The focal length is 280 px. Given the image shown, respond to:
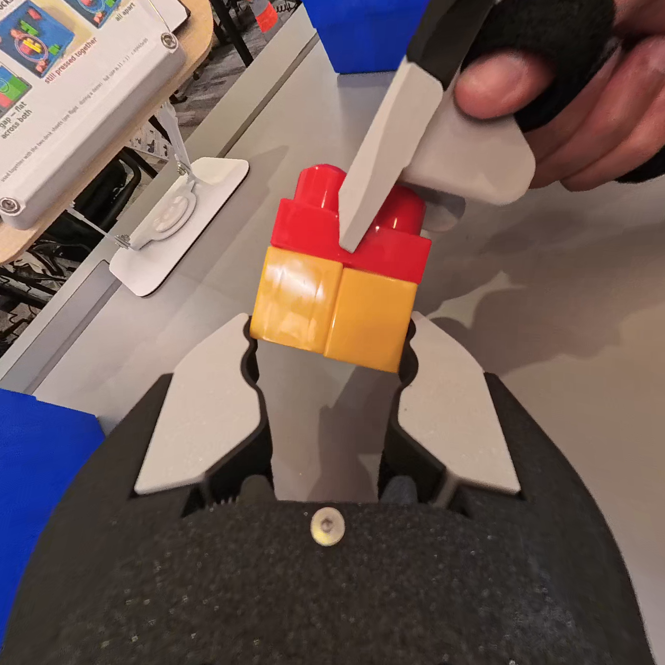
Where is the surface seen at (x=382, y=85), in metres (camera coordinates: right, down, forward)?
(0.057, -0.281, 0.318)

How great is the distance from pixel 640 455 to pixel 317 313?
0.480ft

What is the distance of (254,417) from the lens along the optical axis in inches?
2.90

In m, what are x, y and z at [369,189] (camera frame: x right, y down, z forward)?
(0.012, -0.048, 0.094)

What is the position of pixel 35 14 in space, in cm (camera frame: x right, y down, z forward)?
(-23.1, -24.7, 21.6)

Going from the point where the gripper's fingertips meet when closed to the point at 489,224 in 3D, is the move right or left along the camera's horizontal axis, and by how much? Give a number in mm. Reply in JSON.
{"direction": "right", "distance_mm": 107}

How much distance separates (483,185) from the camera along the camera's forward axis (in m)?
0.10

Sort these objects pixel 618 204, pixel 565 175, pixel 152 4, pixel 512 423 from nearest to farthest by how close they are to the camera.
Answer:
pixel 512 423 → pixel 565 175 → pixel 618 204 → pixel 152 4

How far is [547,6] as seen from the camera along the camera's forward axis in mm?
75

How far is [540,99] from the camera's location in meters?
0.09

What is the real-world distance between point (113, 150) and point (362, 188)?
0.939 feet

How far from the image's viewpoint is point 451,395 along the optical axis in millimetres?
80

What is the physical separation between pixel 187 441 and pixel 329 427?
119mm

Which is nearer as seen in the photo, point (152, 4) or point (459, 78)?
point (459, 78)

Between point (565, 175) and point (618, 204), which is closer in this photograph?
point (565, 175)

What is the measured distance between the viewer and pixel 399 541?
47 millimetres

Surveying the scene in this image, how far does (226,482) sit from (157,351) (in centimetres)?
27.1

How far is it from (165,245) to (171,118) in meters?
0.14

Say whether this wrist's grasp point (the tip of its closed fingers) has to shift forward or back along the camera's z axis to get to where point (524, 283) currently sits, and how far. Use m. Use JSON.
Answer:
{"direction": "forward", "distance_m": 0.020}

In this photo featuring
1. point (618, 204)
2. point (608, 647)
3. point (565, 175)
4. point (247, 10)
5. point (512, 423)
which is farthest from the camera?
point (247, 10)

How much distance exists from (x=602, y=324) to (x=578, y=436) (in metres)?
0.06

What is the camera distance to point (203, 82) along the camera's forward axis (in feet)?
10.90

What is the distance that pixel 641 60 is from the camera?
97 millimetres

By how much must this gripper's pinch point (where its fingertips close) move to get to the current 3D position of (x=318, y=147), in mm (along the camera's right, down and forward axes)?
(-15, -204, 178)

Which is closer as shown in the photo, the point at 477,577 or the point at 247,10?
the point at 477,577

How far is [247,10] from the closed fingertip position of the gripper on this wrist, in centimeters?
533.7

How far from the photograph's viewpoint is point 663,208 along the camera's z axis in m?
0.15
